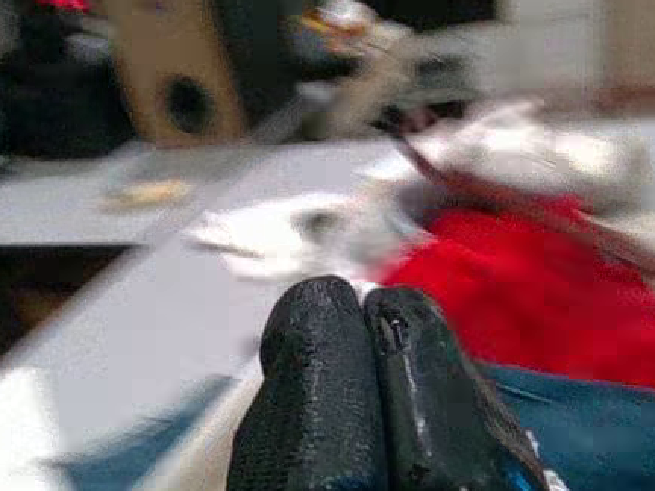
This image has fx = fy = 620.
Tell me the distance from the camera to the point at x=467, y=168. No need to be exact.
About 16 inches.
Which is farther from the spot the photo was taken from, the point at x=252, y=234 or the point at x=534, y=143?
The point at x=252, y=234 sits farther back.
What's the depth to the point at x=393, y=215? No need to be exact.
Somewhere near 15 inches.
The point at x=290, y=481 is how far from the point at x=252, y=234? No need to be exact.
I'd say 26 inches.
the point at x=282, y=356 further than 4.9 inches from cam
no
